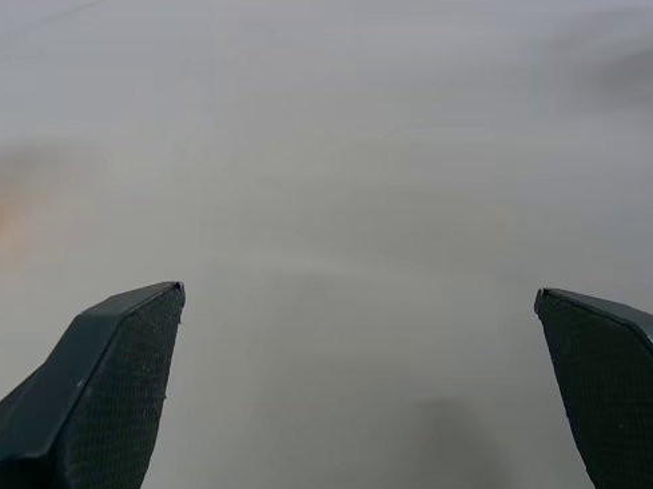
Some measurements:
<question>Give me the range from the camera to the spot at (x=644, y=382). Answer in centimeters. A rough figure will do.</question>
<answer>7</answer>
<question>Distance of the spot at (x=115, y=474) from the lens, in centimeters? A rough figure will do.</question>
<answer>7</answer>
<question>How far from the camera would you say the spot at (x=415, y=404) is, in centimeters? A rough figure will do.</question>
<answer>11</answer>
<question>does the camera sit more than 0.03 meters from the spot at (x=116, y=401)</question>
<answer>yes</answer>
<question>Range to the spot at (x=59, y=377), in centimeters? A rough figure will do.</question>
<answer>6</answer>
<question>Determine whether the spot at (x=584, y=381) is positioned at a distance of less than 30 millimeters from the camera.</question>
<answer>no</answer>
